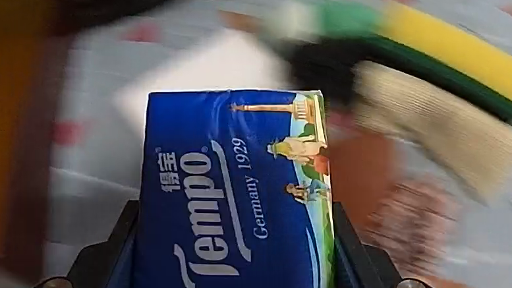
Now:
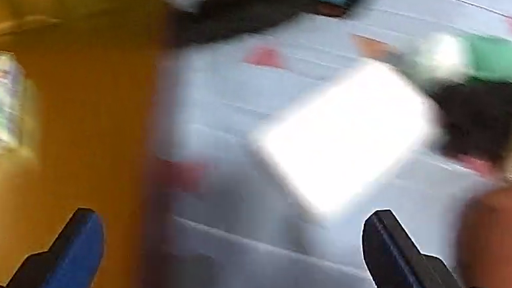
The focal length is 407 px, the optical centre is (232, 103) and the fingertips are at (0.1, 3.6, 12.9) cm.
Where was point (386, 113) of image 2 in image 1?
[226, 70]
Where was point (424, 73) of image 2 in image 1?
[275, 36]
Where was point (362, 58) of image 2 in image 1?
[222, 28]
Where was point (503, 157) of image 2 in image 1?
[351, 106]
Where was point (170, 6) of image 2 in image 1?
out of view
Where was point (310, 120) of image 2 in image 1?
[161, 80]
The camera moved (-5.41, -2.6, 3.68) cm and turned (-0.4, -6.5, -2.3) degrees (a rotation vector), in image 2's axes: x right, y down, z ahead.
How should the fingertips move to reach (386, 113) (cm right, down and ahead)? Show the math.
In image 1: (226, 70)
Lens distortion: small
Corrected for the turn = (226, 70) rotated by (0.4, 6.5, 2.3) degrees = (274, 68)
Shift in x = 274 - 386 = -112 px
Pixels from centre = 274 - 232 = 42 px
Depth = (focal length * move right - pixels from centre * move ahead) / shift = (407 * (-5.41) - 42 * 3.68) / (-112) = (-2201.87 - 154.56) / (-112) = -2356.43 / (-112) = 21.0 cm
Right of the camera ~ 8.4 cm
Down from the camera ~ 0.5 cm
From the fingertips = (right, down, depth) - fingertips = (8.4, 0.5, 21.0) - (0.1, 3.6, 12.9) = (8.3, -3.1, 8.1) cm
Between the fingers? no
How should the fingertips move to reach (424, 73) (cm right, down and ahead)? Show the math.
In image 1: (275, 36)
Lens distortion: too large to triangulate
Estimated depth ~ 22.0 cm
Right of the camera ~ 11.3 cm
Down from the camera ~ -1.8 cm
From the fingertips = (right, down, depth) - fingertips = (11.3, -1.8, 22.0) - (0.1, 3.6, 12.9) = (11.2, -5.4, 9.1) cm
Between the fingers? no
